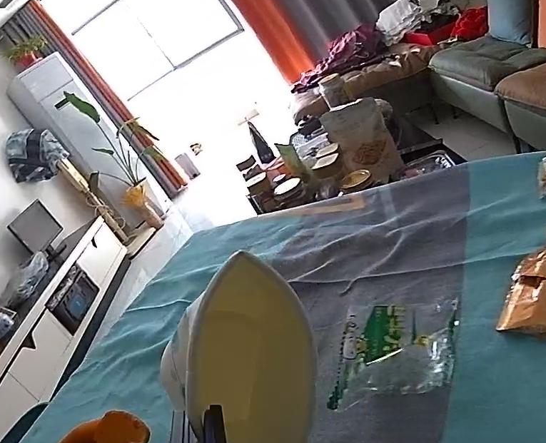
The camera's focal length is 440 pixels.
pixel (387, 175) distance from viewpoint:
109.9 cm
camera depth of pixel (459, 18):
216.5 cm
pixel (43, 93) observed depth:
310.1 cm
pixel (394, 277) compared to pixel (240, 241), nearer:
pixel (394, 277)
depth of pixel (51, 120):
313.3 cm
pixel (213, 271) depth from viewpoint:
41.8 cm
